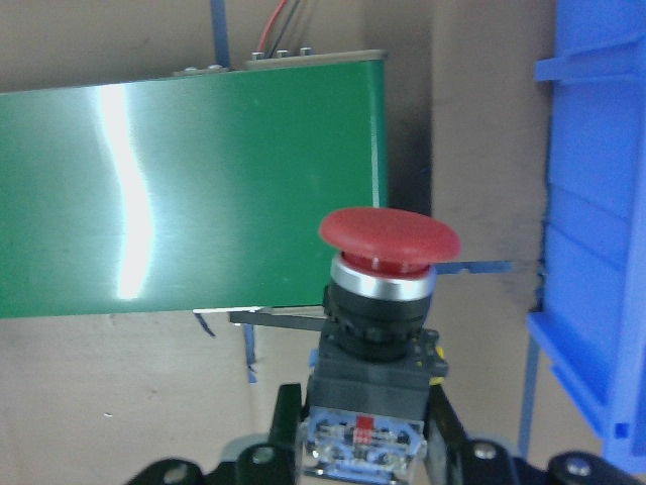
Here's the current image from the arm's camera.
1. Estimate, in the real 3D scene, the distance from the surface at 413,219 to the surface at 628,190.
Around 0.162 meters
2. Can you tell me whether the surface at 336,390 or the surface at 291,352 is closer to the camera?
The surface at 336,390
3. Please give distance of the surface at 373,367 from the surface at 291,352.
Around 0.279 meters
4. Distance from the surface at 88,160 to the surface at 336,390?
Around 0.238 meters
